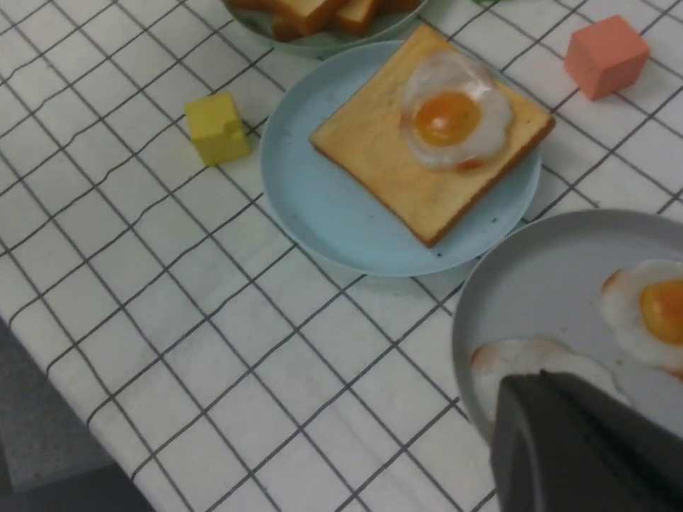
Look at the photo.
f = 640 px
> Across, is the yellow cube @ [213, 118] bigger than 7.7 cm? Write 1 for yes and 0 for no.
0
